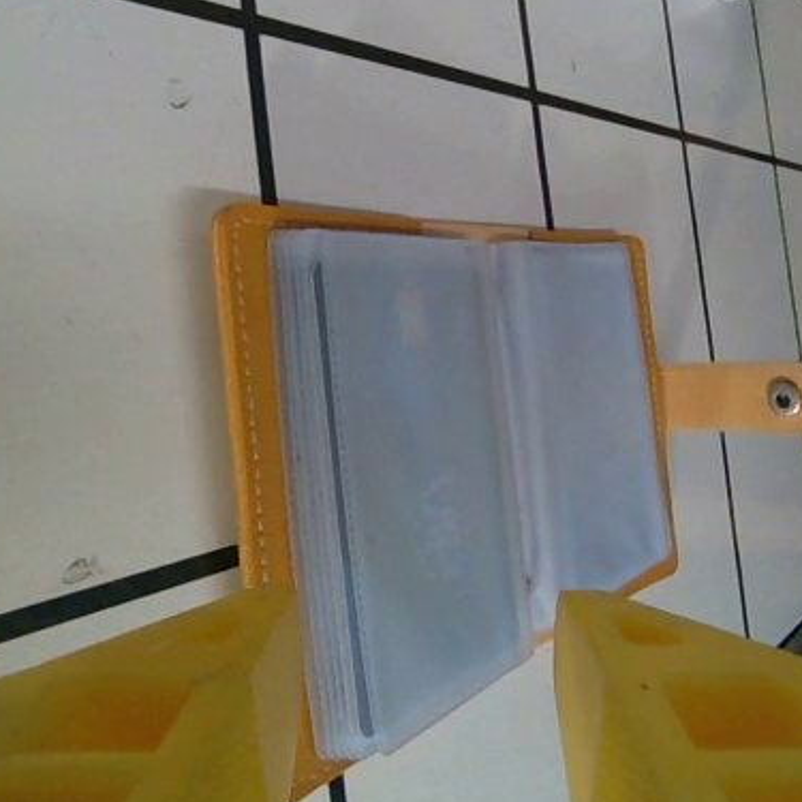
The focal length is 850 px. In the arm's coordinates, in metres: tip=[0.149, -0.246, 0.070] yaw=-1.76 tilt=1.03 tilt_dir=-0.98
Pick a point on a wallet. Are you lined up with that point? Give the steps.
Wallet: pixel (452, 401)
Where the gripper would land, going straight down: (126, 585)
Offset right in the picture ≈ 0.067 m
Offset up in the picture ≈ 0.033 m
Picture right, in the arm's axes = (cos(yaw), sin(yaw)) = (cos(-1.76), sin(-1.76)) = (-0.188, -0.982)
Picture up, in the arm's axes = (-sin(yaw), cos(yaw)) = (0.982, -0.188)
Move = offset right · picture right + offset up · picture up = 0.067 · (-0.188, -0.982) + 0.033 · (0.982, -0.188) = (0.020, -0.072) m
Goal = tip + move = (0.149, -0.246) + (0.020, -0.072) = (0.169, -0.318) m
Length of the move = √(0.020² + (-0.072)²) = 0.075 m
Lined up (within 0.02 m)? 0.075 ≥ 0.02, so no
